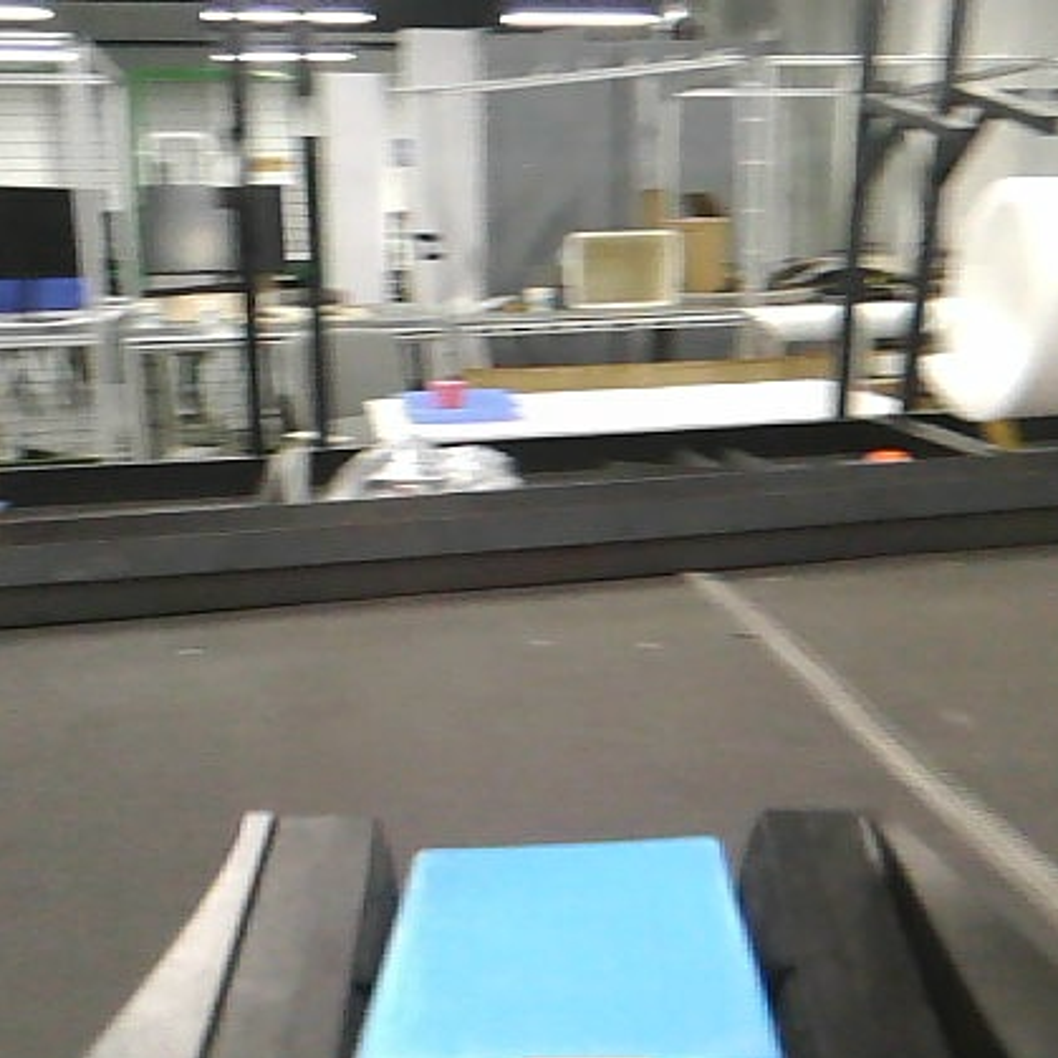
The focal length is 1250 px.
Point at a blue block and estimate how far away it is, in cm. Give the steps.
Position in the image: (571, 1054)
Edges: (364, 1025), (771, 1025)
Apparent size = 771 − 364 = 407 px
Actual size ≈ 2.7 cm
Distance = focal length × actual size / apparent size = 1250 × 2.7 / 407 = 8.3 cm
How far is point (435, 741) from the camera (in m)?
0.871
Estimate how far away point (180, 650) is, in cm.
105.9
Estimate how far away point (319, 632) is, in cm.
109.0
